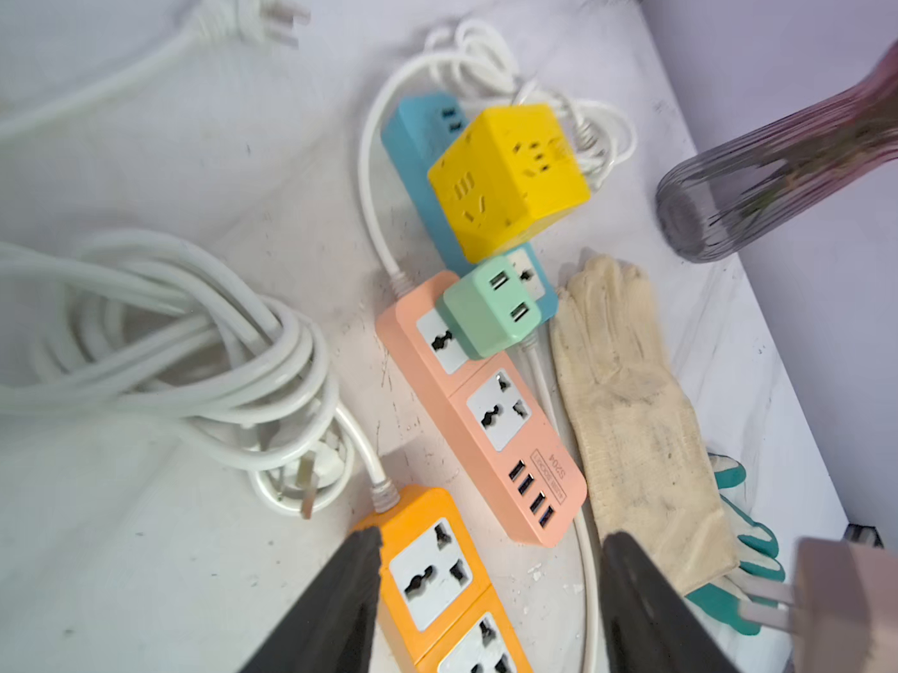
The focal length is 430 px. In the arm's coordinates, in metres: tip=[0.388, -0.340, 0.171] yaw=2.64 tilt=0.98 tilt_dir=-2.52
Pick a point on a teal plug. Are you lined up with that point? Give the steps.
Teal plug: at (487, 308)
Where the gripper would land if lowered straight down: (330, 523)
Error right in the picture ≈ 0.044 m
Error up in the picture ≈ 0.091 m
Picture right, in the arm's axes = (cos(yaw), sin(yaw)) = (cos(2.64), sin(2.64)) = (-0.877, 0.481)
Picture up, in the arm's axes = (-sin(yaw), cos(yaw)) = (-0.481, -0.877)
Move = error right × picture right + error up × picture up = 0.044 × (-0.877, 0.481) + 0.091 × (-0.481, -0.877) = (-0.082, -0.059) m
Goal = tip + move = (0.388, -0.340) + (-0.082, -0.059) = (0.306, -0.399) m
Distance to move = √((-0.082)² + (-0.059)²) = 0.101 m
Lined up (within 0.02 m)? 0.101 ≥ 0.02, so no
